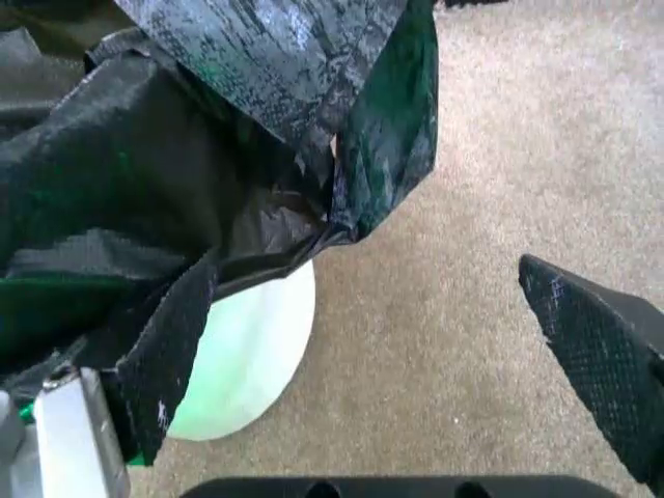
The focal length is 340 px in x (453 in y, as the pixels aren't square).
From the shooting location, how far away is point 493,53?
442 millimetres

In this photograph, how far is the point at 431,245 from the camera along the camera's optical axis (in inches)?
13.79

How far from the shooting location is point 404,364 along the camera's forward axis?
0.306 meters

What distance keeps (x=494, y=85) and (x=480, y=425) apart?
0.314m

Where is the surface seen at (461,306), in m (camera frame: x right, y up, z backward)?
(0.126, -0.039, -0.320)

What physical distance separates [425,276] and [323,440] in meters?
0.153

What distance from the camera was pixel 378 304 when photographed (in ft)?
1.093

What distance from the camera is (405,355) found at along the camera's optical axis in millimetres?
310

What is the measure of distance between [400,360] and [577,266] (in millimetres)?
183

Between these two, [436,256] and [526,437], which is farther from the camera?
[436,256]

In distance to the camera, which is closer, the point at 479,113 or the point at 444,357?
the point at 444,357

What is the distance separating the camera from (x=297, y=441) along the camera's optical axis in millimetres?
293

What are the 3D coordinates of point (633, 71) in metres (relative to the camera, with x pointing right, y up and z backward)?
(0.362, 0.161, -0.396)

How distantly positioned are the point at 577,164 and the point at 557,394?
19.7 cm

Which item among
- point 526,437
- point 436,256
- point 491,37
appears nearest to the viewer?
point 526,437

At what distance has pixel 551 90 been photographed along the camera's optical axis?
0.405 meters

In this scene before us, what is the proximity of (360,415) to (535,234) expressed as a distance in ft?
0.728

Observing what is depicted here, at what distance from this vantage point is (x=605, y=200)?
0.340m

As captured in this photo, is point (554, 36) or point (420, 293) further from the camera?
point (554, 36)

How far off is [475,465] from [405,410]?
2.43 inches

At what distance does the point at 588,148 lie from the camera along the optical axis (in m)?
0.367

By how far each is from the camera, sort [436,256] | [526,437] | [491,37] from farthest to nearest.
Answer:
[491,37] > [436,256] > [526,437]

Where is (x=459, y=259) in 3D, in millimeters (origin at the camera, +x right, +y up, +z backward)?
(131, -6, -339)
